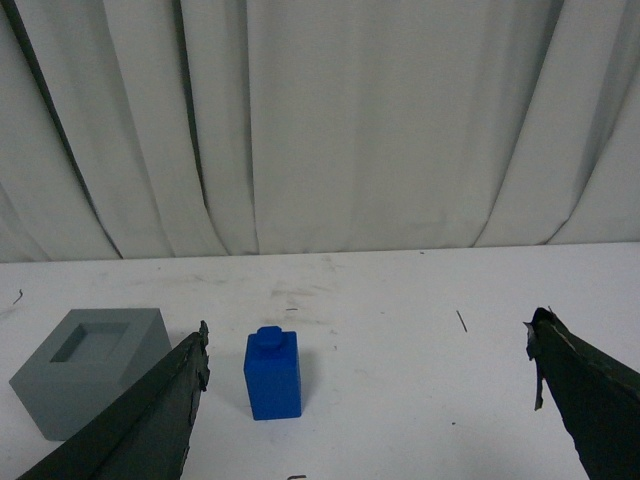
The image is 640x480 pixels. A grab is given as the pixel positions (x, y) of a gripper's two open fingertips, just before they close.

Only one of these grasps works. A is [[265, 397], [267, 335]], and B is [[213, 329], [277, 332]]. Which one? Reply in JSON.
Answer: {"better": "A", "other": "misses"}

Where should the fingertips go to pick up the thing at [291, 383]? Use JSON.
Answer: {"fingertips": [[225, 358], [322, 361]]}

